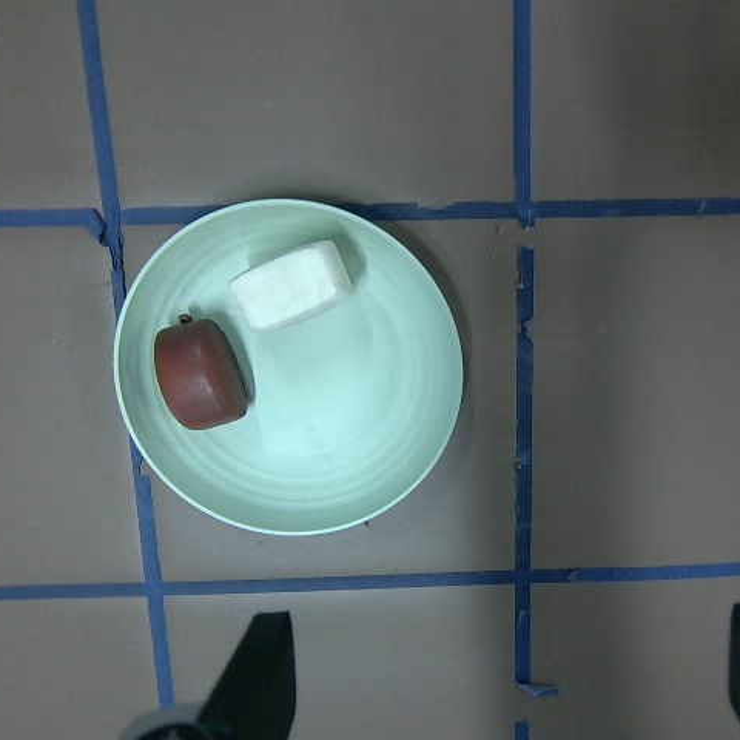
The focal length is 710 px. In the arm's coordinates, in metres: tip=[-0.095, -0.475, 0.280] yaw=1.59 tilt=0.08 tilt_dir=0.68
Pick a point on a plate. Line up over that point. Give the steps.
Plate: pixel (352, 386)
Where the gripper would land: (454, 392)
Gap right in the image ≈ -0.062 m
Gap up in the image ≈ 0.001 m
Image right, in the arm's axes = (cos(yaw), sin(yaw)) = (cos(1.59), sin(1.59)) = (-0.019, 1.000)
Image up, in the arm's axes = (-sin(yaw), cos(yaw)) = (-1.000, -0.019)
Move = gap right · image right + gap up · image up = -0.062 · (-0.019, 1.000) + 0.001 · (-1.000, -0.019) = (0.000, -0.062) m
Target = tip + move = (-0.095, -0.475) + (0.000, -0.062) = (-0.095, -0.537) m
Length of the move = √(0.000² + (-0.062)²) = 0.062 m
Lined up before moving (within 0.02 m)? 0.062 ≥ 0.02, so no
